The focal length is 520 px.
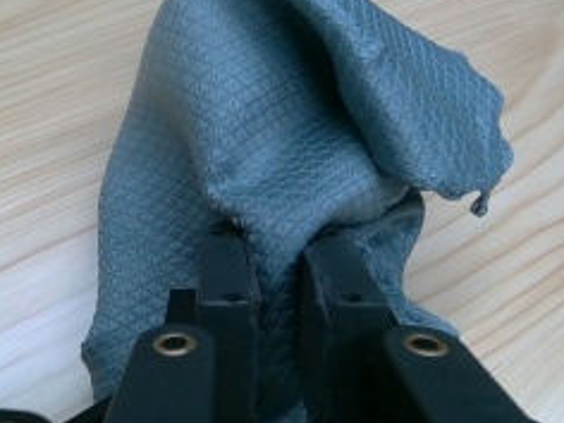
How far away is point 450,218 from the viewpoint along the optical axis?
0.514ft

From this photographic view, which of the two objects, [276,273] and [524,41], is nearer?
[276,273]

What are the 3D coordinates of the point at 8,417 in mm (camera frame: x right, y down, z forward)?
(-32, 24, 56)

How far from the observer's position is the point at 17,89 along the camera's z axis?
14.8 cm

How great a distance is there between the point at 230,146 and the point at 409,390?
0.163 ft

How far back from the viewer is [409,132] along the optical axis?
9.3cm

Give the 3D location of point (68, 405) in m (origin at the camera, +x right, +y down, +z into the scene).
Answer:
(-0.045, 0.041, 0.103)

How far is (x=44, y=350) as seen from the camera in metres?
0.111

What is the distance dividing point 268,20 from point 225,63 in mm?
13

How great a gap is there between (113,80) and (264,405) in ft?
0.370

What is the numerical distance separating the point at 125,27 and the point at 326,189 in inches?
4.54

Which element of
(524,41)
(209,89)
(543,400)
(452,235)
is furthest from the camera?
(524,41)

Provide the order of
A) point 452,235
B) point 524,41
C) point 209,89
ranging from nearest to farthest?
point 209,89
point 452,235
point 524,41

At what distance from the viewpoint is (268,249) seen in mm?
91

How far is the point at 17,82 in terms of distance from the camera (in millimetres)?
150

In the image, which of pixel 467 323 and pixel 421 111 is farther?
pixel 467 323

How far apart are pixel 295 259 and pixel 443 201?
8.2cm

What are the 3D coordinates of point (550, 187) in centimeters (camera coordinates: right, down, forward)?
(8.2, -0.7, 17.2)

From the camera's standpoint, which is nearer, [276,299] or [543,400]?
[276,299]

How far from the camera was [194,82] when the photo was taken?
0.091 meters

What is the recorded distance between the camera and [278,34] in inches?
3.89

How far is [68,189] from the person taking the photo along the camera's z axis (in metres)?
0.134

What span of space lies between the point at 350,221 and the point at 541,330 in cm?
7.6
